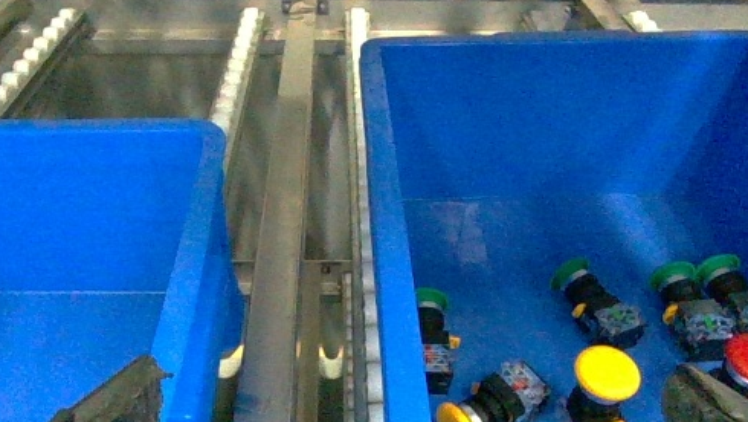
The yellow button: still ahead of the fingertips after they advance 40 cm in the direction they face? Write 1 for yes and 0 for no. 0
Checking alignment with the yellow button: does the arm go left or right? Right, I think.
